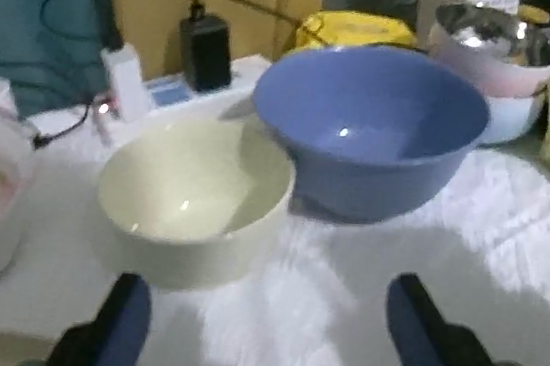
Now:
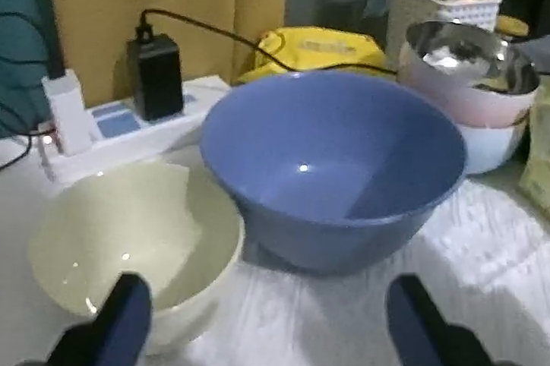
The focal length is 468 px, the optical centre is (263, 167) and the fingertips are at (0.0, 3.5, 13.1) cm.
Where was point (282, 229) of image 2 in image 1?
[333, 173]
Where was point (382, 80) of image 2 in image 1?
[414, 56]
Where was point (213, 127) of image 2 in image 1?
[265, 89]
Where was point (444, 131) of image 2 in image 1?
[472, 99]
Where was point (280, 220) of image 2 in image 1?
[328, 162]
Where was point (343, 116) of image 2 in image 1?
[380, 85]
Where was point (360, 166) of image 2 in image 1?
[396, 131]
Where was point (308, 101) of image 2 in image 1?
[348, 72]
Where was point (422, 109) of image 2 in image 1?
[451, 80]
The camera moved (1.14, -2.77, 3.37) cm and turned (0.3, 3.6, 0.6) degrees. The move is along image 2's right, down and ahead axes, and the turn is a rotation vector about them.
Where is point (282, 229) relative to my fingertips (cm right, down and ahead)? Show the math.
Match in image 1: (333, 173)
Lens distortion: small
With the camera's turn undone = (333, 173) rotated by (-0.3, -3.6, -0.6) degrees = (303, 175)
Disparity in y = 175 − 229 = -54 px
Pixels from centre = 175 − 167 = 8 px
Depth = (focal length × move down − pixels from centre × move ahead) / disparity = (468 × (-2.77) − 8 × 3.37) / (-54) = (-1296.36 − 26.96) / (-54) = -1323.32 / (-54) = 24.5 cm
Right of the camera = (x − centre x) × depth / focal length = (282 − 263) × 24.5 / 468 = 1.0 cm
Down from the camera = (y − centre y) × depth / focal length = (229 − 167) × 24.5 / 468 = 3.2 cm
Offset = (right, down, depth) − fingertips = (1.0, 3.2, 24.5) − (0.0, 3.5, 13.1) = (1.0, -0.3, 11.4) cm
Between the fingers? no
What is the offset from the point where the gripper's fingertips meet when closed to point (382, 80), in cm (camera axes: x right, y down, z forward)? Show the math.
Match in image 1: (414, 56)
Lens distortion: too large to triangulate
Estimated depth ≈ 33.7 cm
Right of the camera ≈ 8.8 cm
Down from the camera ≈ -6.4 cm
Offset = (right, down, depth) − fingertips = (8.8, -6.4, 33.7) − (0.0, 3.5, 13.1) = (8.8, -9.9, 20.6) cm
Between the fingers? no
